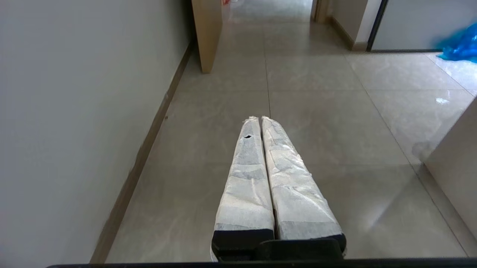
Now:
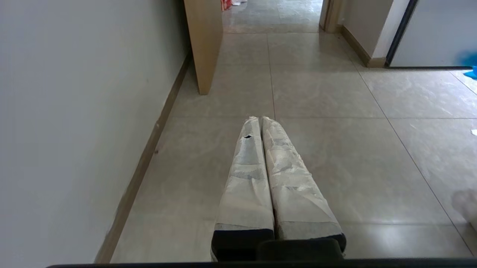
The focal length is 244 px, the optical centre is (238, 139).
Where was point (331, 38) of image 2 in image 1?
[321, 28]
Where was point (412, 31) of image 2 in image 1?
[389, 17]
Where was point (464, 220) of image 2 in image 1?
[420, 162]
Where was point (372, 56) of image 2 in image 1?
[356, 41]
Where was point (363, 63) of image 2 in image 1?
[348, 48]
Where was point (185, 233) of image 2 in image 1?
[193, 174]
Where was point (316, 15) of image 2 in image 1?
[308, 8]
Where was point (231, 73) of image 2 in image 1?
[230, 57]
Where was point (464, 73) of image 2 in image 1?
[436, 55]
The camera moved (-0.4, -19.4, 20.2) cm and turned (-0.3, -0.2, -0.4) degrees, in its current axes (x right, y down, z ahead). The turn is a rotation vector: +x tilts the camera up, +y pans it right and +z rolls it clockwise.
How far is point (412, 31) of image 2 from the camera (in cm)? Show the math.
In image 1: (389, 17)
Lens distortion: small
With the camera's turn undone = (389, 17) rotated by (0.3, 0.2, 0.4) degrees = (391, 16)
Shift in x = 391 - 412 = -21 px
Pixels from centre = 391 - 238 = 153 px
Depth = (focal length × move right - pixels from centre × move ahead) / shift = (244 × (-0.4) - 153 × 20.2) / (-21) = (-97.6 - 3090.6) / (-21) = -3188.2 / (-21) = 151.8 cm
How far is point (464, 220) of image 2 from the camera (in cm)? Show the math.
In image 1: (420, 162)
Lens distortion: small
With the camera's turn undone = (420, 162) rotated by (0.3, 0.2, 0.4) degrees = (421, 162)
Shift in y = 162 - 220 = -58 px
Pixels from centre = 162 - 139 = 23 px
Depth = (focal length × move down - pixels from centre × move ahead) / shift = (244 × (-19.4) - 23 × 20.2) / (-58) = (-4733.6 - 464.6) / (-58) = -5198.2 / (-58) = 89.6 cm
